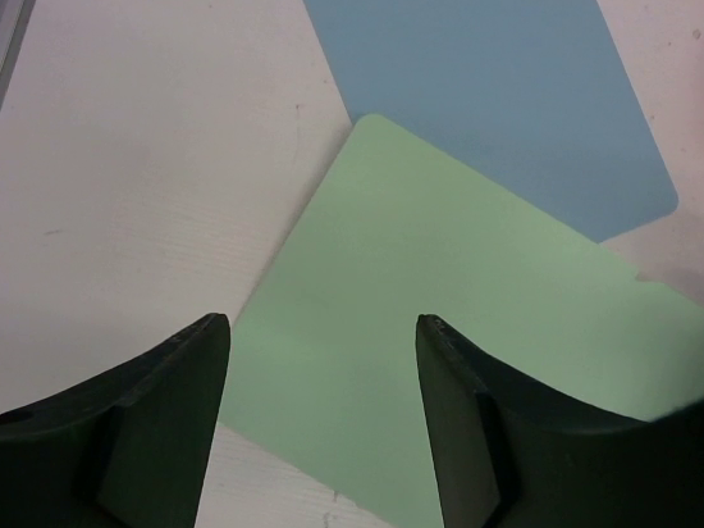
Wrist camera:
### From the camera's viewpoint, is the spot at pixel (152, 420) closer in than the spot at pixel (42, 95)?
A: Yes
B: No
A

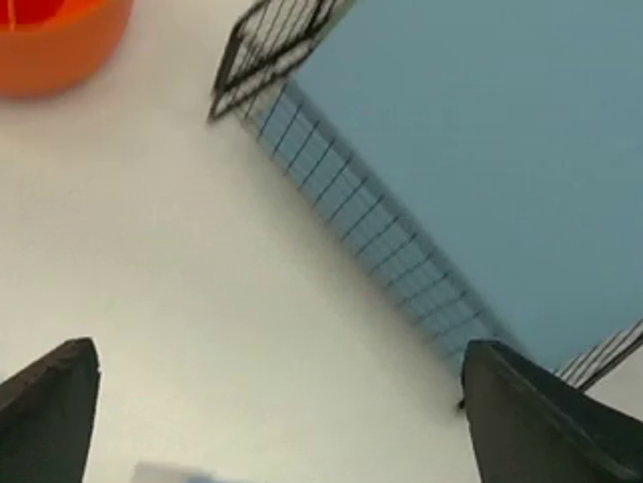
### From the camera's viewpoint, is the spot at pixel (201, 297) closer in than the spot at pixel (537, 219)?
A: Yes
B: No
B

